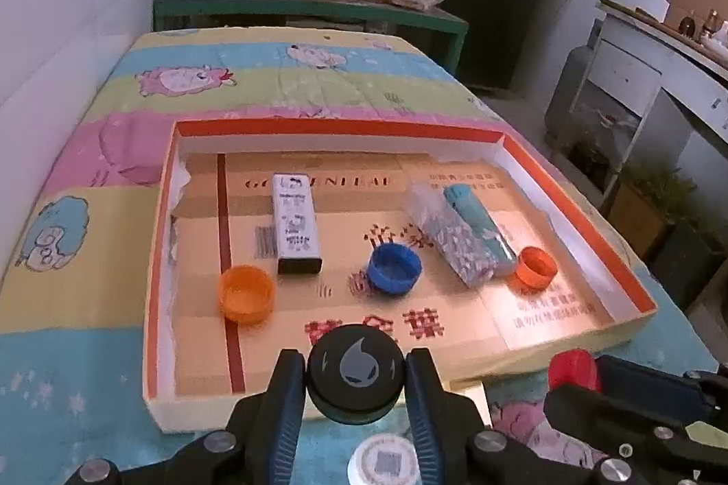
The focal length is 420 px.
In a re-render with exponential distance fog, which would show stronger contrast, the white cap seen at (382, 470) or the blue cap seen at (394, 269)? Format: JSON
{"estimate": "the white cap"}
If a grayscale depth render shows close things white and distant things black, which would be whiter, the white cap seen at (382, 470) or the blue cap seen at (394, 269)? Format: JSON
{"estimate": "the white cap"}
